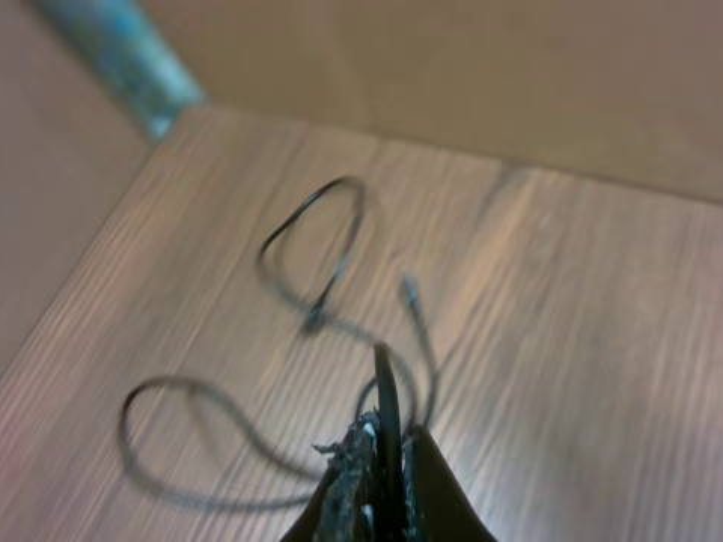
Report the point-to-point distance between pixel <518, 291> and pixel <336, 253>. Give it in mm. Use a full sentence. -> The distance from pixel <518, 291> to pixel <336, 253> is 164 millimetres.
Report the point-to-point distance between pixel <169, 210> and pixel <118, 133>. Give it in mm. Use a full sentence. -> The distance from pixel <169, 210> to pixel <118, 133> is 95 millimetres.
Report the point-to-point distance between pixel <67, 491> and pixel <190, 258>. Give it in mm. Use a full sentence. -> The distance from pixel <67, 491> to pixel <190, 258> is 220 millimetres.
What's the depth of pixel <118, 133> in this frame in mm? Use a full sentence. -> Measured from the camera, pixel <118, 133> is 525 millimetres away.
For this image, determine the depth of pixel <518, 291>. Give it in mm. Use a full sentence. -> From the lens, pixel <518, 291> is about 387 millimetres away.
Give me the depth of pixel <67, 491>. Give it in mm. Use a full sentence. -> Pixel <67, 491> lies at roughly 423 millimetres from the camera.
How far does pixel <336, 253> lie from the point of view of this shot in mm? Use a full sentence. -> From the lens, pixel <336, 253> is about 447 millimetres away.
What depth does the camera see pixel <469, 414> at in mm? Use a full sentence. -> From the lens, pixel <469, 414> is about 360 millimetres away.
